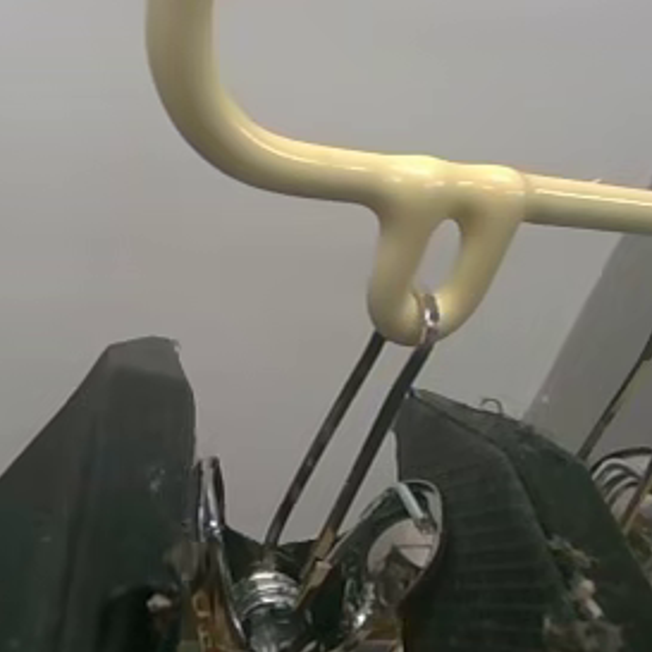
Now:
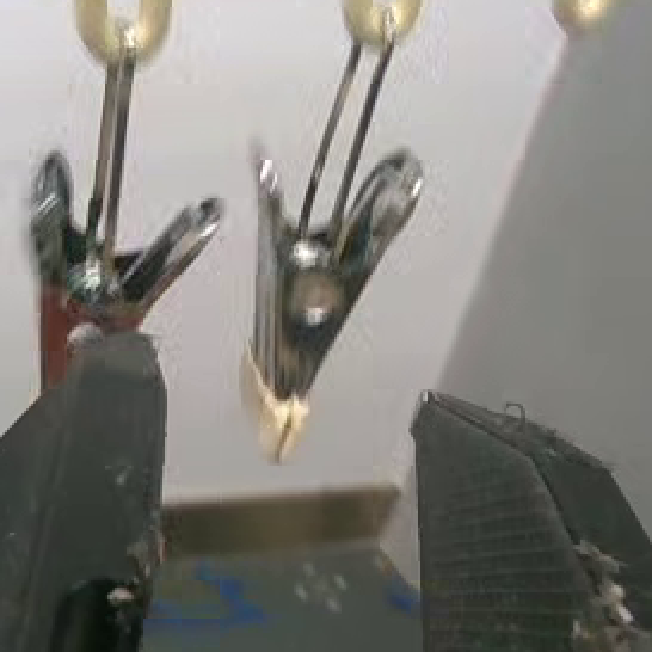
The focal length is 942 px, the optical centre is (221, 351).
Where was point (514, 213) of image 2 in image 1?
hidden
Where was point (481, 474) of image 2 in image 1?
on the gripper
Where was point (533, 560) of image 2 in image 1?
on the gripper
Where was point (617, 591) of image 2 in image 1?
on the gripper
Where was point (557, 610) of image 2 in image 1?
on the gripper
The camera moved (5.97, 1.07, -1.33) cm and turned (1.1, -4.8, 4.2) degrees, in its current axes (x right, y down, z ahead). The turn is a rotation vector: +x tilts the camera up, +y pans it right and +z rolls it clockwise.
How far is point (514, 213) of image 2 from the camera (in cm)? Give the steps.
Same point in image 1: hidden, so can't triangulate
Depth ~ 95.8 cm
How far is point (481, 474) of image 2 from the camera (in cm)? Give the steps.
Same point in image 1: it moves with the camera, so can't triangulate
Depth ~ 8.7 cm
